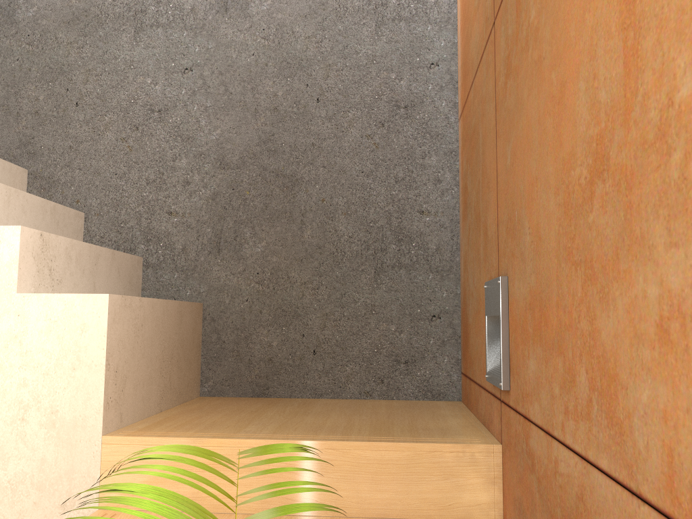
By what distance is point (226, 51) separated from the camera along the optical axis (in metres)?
2.45

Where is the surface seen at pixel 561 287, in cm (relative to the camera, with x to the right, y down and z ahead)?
(35, 4, 96)

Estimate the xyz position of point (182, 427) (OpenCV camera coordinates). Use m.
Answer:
(-0.45, 0.46, 1.65)

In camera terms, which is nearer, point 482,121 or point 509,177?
point 509,177

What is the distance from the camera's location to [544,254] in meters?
1.07

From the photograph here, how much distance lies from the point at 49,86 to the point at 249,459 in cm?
186

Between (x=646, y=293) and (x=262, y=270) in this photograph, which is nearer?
(x=646, y=293)

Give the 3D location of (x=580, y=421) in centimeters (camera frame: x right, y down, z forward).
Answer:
(34, 23, 86)

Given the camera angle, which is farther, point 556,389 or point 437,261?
point 437,261

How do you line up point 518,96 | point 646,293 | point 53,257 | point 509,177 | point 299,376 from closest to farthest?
point 646,293
point 518,96
point 509,177
point 53,257
point 299,376

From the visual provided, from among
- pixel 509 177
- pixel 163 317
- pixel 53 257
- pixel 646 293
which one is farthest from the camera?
pixel 163 317

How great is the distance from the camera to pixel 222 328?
7.66 feet

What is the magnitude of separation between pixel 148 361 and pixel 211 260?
25.0 inches

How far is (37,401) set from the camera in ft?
5.06

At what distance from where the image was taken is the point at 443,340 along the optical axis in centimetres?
227

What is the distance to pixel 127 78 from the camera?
247 centimetres

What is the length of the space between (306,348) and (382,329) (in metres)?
0.30

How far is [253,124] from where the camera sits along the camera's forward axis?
2.41 meters

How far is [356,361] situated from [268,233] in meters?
0.60

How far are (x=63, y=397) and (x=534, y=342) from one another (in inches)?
46.1

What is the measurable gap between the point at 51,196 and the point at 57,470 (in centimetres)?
130

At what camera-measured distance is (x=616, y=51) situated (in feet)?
2.39

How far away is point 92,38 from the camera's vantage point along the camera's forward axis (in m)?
2.50
